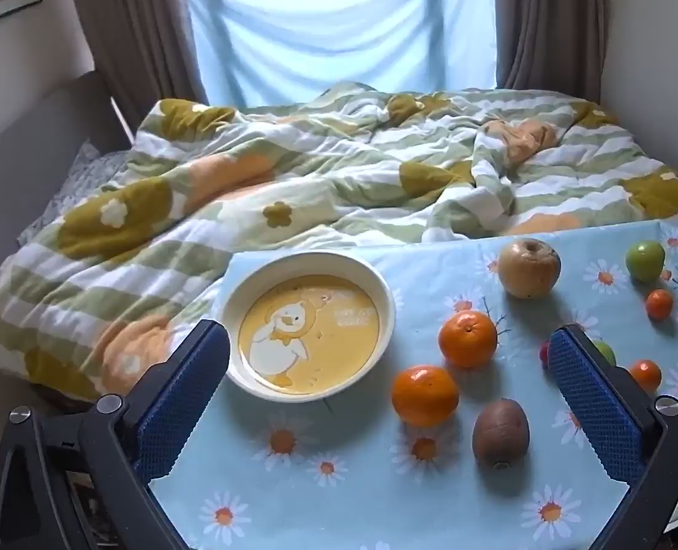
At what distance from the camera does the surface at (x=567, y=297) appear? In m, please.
0.388 m
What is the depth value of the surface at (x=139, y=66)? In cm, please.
121.2 cm
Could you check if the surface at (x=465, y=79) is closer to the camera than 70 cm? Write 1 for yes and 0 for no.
0
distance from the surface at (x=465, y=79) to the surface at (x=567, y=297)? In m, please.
1.425 m
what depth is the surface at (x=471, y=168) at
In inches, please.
32.7 in
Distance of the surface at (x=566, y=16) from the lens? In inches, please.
40.7 in
